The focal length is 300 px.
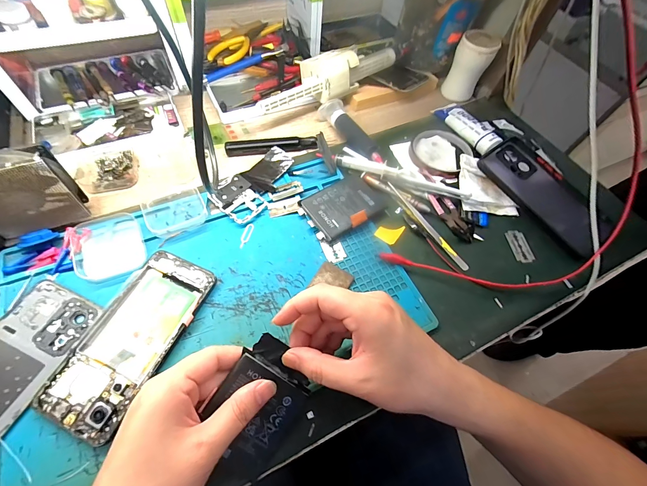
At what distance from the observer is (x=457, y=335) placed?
29.6cm

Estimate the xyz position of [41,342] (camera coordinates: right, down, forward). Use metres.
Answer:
(-0.248, 0.087, 0.253)

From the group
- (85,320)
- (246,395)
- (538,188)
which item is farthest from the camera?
(538,188)

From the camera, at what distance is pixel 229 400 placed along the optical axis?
204 mm

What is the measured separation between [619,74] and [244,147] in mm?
1136

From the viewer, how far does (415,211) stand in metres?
0.364

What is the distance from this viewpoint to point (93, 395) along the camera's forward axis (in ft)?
0.777

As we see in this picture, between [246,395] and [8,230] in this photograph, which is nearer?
[246,395]

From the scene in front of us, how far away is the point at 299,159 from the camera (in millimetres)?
400

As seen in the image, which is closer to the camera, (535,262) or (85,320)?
(85,320)

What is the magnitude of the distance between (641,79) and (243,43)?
110.0cm

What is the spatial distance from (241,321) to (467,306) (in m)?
0.231

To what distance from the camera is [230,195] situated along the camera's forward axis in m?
0.352

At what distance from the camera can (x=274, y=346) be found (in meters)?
0.232

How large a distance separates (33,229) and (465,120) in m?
0.552

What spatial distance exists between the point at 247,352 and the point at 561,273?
34.4cm

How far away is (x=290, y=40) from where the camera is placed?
19.02 inches

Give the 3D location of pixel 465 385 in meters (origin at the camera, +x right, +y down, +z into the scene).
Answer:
(0.097, 0.098, 0.209)

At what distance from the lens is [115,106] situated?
0.422m

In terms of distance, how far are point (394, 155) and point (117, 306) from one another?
372 millimetres

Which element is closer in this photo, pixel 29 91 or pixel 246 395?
pixel 246 395

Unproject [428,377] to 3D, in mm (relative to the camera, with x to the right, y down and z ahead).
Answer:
(69, 89, 200)

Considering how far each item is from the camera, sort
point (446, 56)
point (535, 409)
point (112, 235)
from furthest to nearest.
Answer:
point (446, 56) → point (112, 235) → point (535, 409)
